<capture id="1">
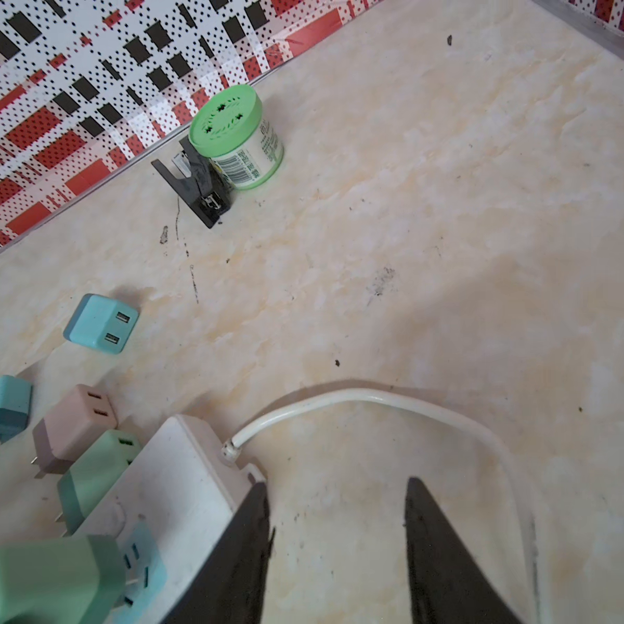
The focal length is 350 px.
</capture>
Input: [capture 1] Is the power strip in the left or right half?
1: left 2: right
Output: 1
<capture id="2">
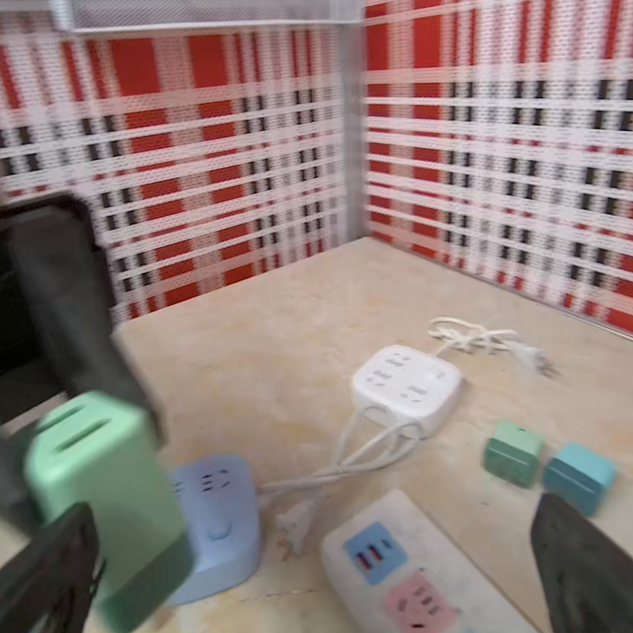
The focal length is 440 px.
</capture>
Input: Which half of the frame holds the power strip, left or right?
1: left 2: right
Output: 2
